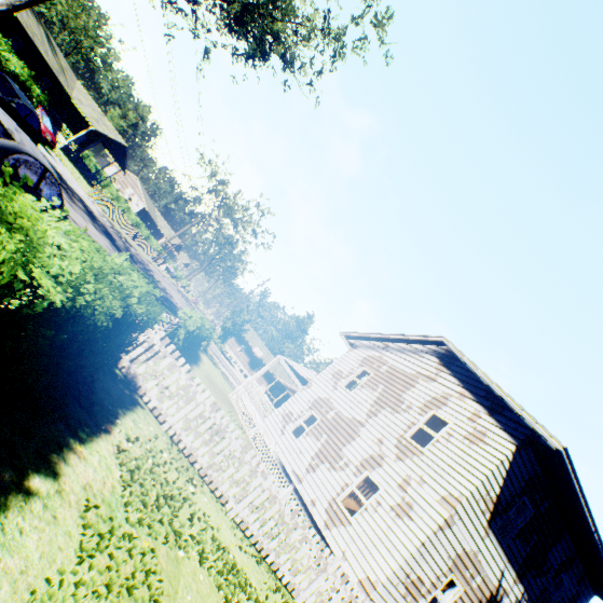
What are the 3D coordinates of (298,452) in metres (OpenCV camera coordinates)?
(-0.20, 6.89, 15.76)

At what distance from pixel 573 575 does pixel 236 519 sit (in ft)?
48.8

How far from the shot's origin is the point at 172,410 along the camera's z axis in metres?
7.77

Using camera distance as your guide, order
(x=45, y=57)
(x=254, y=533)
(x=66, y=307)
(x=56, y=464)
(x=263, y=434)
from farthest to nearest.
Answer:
(x=45, y=57) → (x=263, y=434) → (x=254, y=533) → (x=56, y=464) → (x=66, y=307)

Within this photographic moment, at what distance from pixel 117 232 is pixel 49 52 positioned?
2099cm

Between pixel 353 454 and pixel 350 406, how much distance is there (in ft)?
8.87

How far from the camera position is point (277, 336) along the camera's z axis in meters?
73.5

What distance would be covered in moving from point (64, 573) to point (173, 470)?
12.3 ft

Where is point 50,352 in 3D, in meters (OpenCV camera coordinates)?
(-2.66, 0.54, 3.52)

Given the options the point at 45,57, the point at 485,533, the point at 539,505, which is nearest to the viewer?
the point at 485,533

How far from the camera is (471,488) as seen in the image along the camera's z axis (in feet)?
35.8

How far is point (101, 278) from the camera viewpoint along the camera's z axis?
3.32 m

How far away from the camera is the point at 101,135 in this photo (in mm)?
39572

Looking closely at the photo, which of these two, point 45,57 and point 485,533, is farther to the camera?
point 45,57

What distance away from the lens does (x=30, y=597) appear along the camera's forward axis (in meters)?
2.61

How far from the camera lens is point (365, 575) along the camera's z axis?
10.4 metres

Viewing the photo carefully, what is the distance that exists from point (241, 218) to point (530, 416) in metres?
57.3

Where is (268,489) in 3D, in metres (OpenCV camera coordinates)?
(-0.80, 4.37, 8.00)

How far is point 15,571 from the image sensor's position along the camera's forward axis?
8.69ft

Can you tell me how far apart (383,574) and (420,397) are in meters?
6.60

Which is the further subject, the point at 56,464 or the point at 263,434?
the point at 263,434

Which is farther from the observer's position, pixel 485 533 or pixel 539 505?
pixel 539 505

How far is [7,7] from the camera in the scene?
53.3 ft
